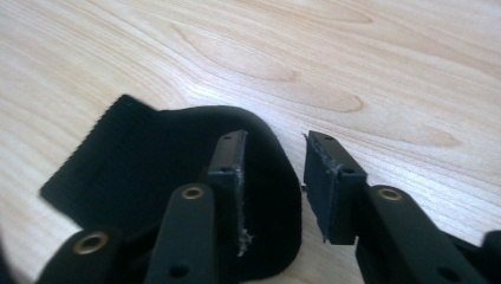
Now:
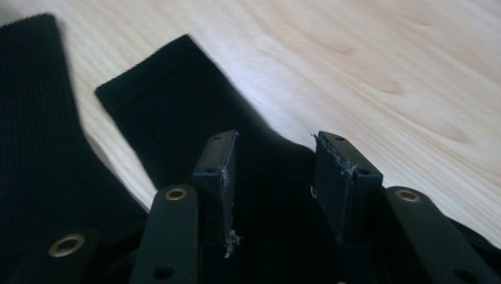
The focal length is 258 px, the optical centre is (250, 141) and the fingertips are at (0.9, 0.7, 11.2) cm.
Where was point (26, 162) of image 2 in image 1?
out of view
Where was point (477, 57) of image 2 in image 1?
[437, 41]
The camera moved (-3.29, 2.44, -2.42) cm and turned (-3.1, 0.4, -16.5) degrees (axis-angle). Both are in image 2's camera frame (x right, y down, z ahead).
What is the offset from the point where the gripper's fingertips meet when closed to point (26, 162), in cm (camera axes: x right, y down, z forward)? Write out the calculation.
Match in image 1: out of view, so can't triangulate
Estimated depth: about 14.5 cm
Right of the camera = (x - centre x) * depth / focal length = (26 - 250) * 14.5 / 258 = -12.6 cm
Down from the camera = (y - centre y) * depth / focal length = (162 - 141) * 14.5 / 258 = 1.2 cm
Offset = (right, down, depth) - fingertips = (-12.6, 1.2, 14.5) - (0.9, 0.7, 11.2) = (-13.5, 0.5, 3.3) cm
Between the fingers? no
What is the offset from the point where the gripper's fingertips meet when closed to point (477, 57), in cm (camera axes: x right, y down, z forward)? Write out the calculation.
Match in image 1: (437, 41)
Lens distortion: small
With the camera's turn undone = (437, 41) rotated by (3.1, -0.4, 16.5) degrees = (460, 84)
Shift in y = 84 - 57 = 27 px
Pixels from centre = 84 - 141 = -57 px
Depth = (focal length * move down - pixels from centre * move ahead) / shift = (258 * 2.44 - (-57) * (-2.42)) / 27 = (629.52 - 137.94) / 27 = 491.58 / 27 = 18.2 cm
Right of the camera: about 16.2 cm
Down from the camera: about -6.0 cm
Offset = (right, down, depth) - fingertips = (16.2, -6.0, 18.2) - (0.9, 0.7, 11.2) = (15.3, -6.7, 7.0) cm
Between the fingers? no
